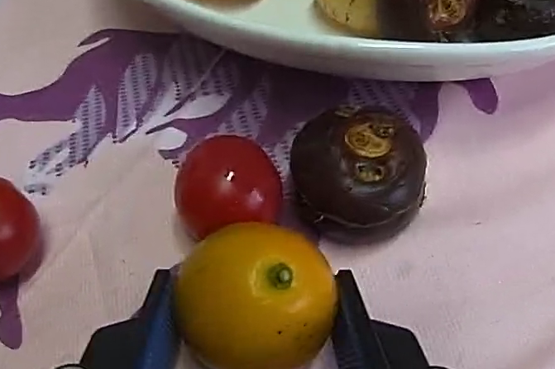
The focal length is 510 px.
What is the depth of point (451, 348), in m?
0.120
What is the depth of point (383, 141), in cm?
13.7
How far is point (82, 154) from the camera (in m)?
0.166
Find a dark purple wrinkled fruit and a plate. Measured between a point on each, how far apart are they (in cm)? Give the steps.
Dark purple wrinkled fruit: at (356, 161), depth ~ 13.2 cm
Plate: at (314, 45), depth ~ 13.7 cm
Offset in the image plane ~ 3.3 cm
Depth offset = 13.7 - 13.2 = 0.5 cm
Straight-line distance = sqrt(offset in the image plane**2 + depth offset**2) = sqrt(3.3**2 + 0.5**2) = 3.3 cm
